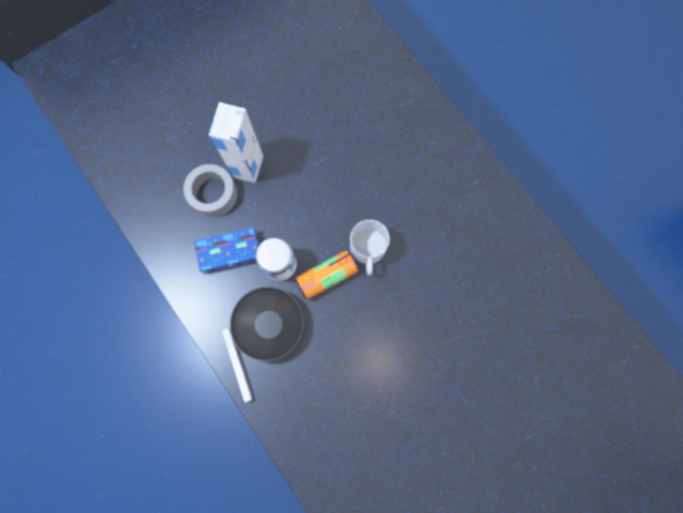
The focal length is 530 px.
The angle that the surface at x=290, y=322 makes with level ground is 36 deg.
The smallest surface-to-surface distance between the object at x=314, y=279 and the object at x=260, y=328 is 1.9 cm.
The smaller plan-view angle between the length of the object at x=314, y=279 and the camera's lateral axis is 29 deg.
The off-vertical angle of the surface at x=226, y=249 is 90 deg.
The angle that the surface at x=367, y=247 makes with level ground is 0 deg.
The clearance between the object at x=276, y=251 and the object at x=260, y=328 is 2.0 cm.
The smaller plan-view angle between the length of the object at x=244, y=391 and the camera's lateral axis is 70 deg.
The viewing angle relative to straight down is 12 deg.
